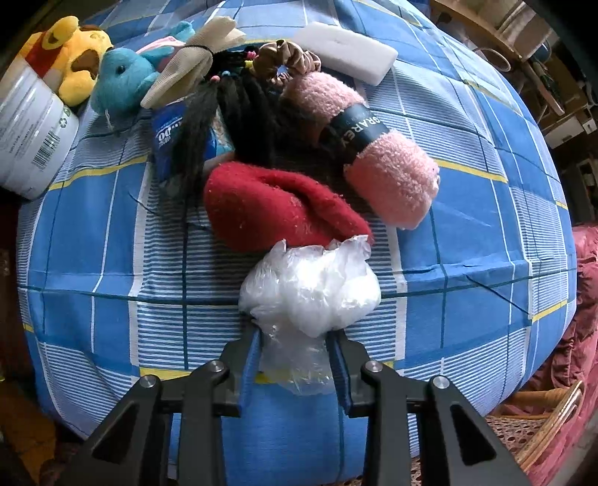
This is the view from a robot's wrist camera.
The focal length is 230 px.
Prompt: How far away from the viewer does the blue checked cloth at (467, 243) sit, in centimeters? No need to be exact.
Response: Roughly 14 cm.

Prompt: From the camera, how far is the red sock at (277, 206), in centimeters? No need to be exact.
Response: Maybe 10 cm.

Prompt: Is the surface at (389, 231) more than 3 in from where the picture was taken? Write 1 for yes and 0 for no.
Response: 1

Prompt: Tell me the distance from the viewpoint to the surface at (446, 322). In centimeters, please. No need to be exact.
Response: About 13 cm from the camera.

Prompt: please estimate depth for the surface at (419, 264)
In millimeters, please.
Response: I'd say 140 mm.

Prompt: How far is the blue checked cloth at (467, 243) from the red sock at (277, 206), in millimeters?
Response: Around 152 mm, point to point.

